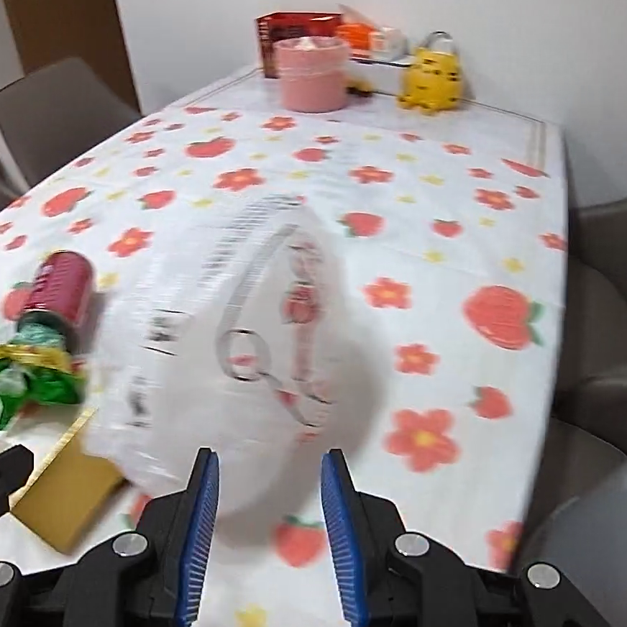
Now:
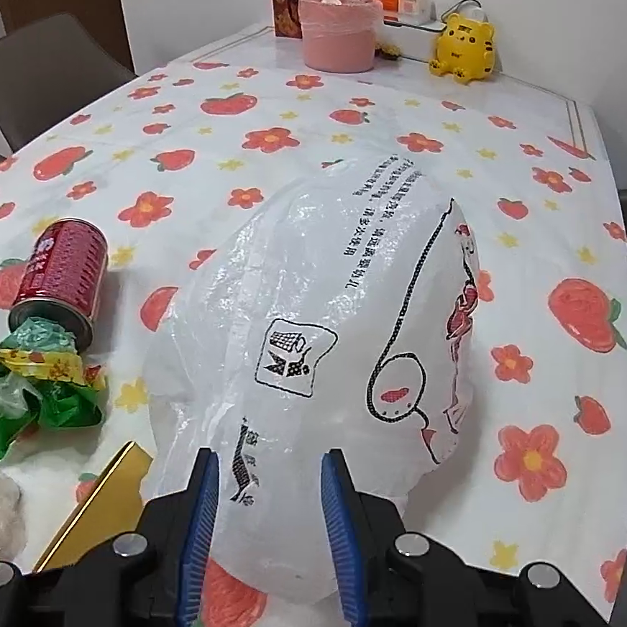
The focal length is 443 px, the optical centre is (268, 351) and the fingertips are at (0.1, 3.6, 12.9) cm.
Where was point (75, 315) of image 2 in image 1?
[65, 323]
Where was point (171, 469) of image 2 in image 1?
[104, 419]
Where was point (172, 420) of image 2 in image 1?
[107, 384]
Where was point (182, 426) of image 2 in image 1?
[111, 387]
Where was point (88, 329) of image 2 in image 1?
[75, 334]
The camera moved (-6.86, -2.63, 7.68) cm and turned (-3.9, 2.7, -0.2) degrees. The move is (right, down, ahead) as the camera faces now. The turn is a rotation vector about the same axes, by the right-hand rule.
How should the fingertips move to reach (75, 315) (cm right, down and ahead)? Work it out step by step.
In image 1: (65, 323)
Lens distortion: too large to triangulate
Estimated depth ≈ 26.9 cm
Right of the camera ≈ -12.6 cm
Down from the camera ≈ -2.3 cm
From the fingertips = (right, down, depth) − fingertips = (-12.6, -2.3, 26.9) − (0.1, 3.6, 12.9) = (-12.7, -5.9, 14.0) cm
If I closed now, would that point be between the fingertips? no
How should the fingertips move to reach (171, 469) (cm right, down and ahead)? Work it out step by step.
In image 1: (104, 419)
Lens distortion: too large to triangulate
Estimated depth ≈ 16.4 cm
Right of the camera ≈ -3.7 cm
Down from the camera ≈ 4.6 cm
From the fingertips = (right, down, depth) − fingertips = (-3.7, 4.6, 16.4) − (0.1, 3.6, 12.9) = (-3.8, 1.0, 3.5) cm
If I closed now, would that point be between the fingertips? no
